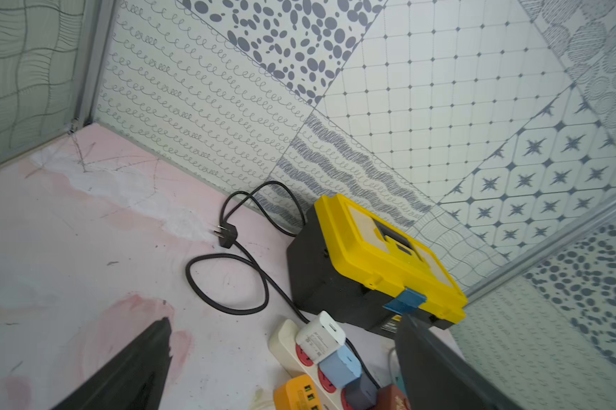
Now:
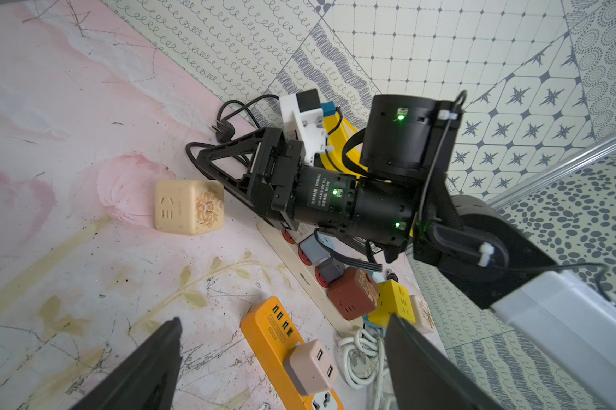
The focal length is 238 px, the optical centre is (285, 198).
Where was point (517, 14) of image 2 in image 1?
[514, 76]
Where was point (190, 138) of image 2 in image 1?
[190, 254]
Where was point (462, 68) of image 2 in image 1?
[467, 130]
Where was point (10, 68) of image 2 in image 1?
[4, 236]
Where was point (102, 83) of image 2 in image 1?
[100, 218]
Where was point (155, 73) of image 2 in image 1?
[156, 188]
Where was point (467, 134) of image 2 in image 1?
[487, 190]
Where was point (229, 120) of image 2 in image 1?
[232, 217]
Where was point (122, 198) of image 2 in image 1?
hidden
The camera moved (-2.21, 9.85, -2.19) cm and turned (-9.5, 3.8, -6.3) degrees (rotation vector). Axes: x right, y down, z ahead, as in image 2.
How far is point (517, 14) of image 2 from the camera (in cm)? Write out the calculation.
Match in image 1: (514, 76)
Lens distortion: small, but non-square pixels can throw off triangulation
Depth by eye ≈ 49.2 cm
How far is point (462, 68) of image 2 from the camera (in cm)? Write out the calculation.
Match in image 1: (467, 130)
Lens distortion: small, but non-square pixels can throw off triangulation
Depth by eye ≈ 55.6 cm
